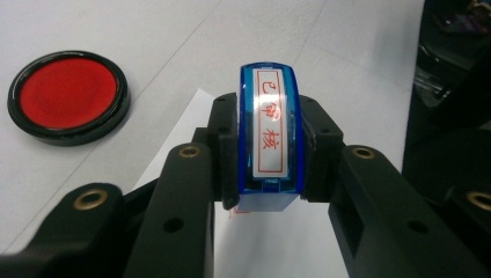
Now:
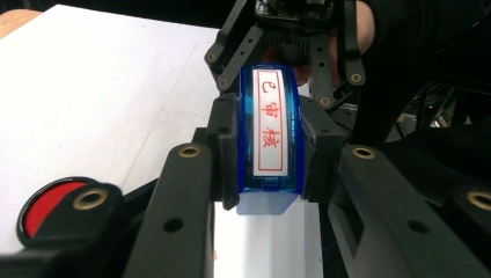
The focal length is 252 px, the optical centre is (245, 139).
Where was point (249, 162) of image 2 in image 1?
moved
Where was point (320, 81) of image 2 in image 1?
moved
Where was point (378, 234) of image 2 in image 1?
on the gripper
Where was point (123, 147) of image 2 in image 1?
[160, 36]
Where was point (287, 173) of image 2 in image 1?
moved
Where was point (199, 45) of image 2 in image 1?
out of view
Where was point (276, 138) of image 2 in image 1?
moved
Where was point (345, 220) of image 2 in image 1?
on the gripper
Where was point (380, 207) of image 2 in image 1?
on the gripper
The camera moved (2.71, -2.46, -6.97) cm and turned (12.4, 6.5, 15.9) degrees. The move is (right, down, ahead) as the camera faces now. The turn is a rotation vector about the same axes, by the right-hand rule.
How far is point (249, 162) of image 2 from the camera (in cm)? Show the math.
Match in image 1: it moved, so can't triangulate
Depth by eye ≈ 9.6 cm
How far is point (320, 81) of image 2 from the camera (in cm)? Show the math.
Match in image 1: it moved, so can't triangulate
Depth by eye ≈ 14.9 cm
